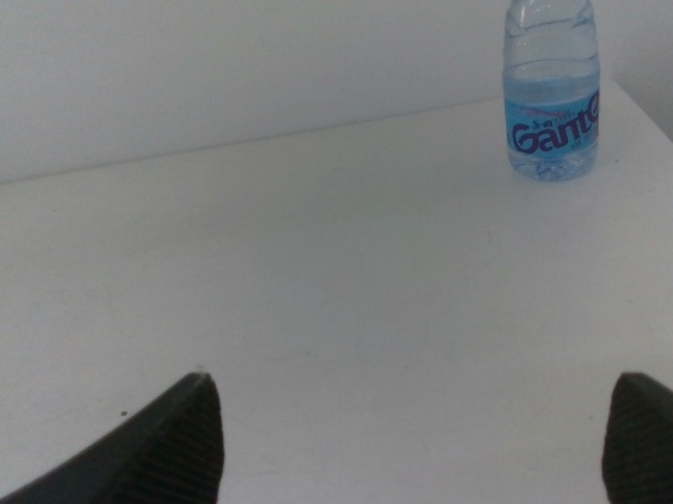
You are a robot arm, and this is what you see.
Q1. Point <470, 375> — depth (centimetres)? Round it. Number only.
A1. 32

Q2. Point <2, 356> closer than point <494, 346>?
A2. no

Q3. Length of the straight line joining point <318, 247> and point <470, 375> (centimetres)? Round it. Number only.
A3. 17

